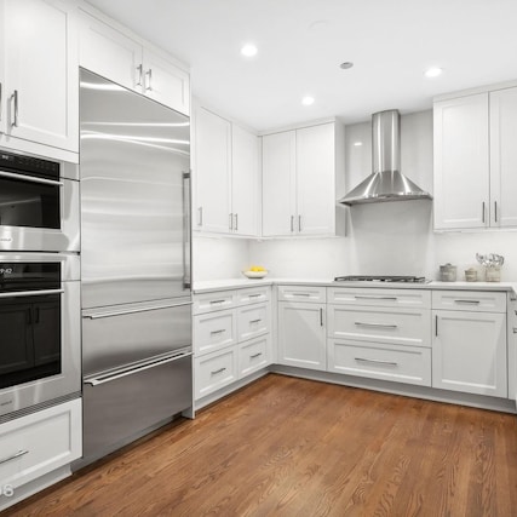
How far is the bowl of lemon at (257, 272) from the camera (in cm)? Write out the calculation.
Edges: (243, 271), (267, 272)
Physical size ≈ 24.8 cm
Apparent size = √((267 − 243)² + (272 − 271)²) = 24 px
Focal length ≈ 420 px
Distance from the camera = focal length × physical size / apparent size = 420 × 24.8 / 24 = 434.0 cm
